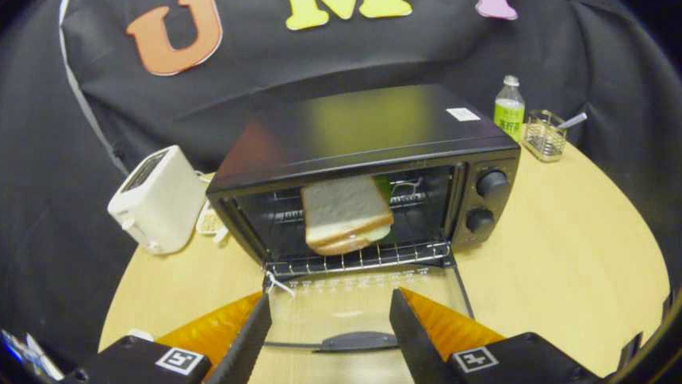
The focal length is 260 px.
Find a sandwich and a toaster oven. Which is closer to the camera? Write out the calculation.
Sandwich: pixel (346, 213), depth: about 30.2 cm
Toaster oven: pixel (365, 168), depth: about 22.5 cm
Comparison: 22.5 < 30.2
Closer to the camera: toaster oven
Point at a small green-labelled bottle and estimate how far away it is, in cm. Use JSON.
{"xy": [508, 109], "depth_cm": 37.9}
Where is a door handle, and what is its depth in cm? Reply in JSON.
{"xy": [358, 341], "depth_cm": 26.1}
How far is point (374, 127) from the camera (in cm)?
27.8
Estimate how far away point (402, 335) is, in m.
0.114
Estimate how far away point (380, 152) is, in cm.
23.4
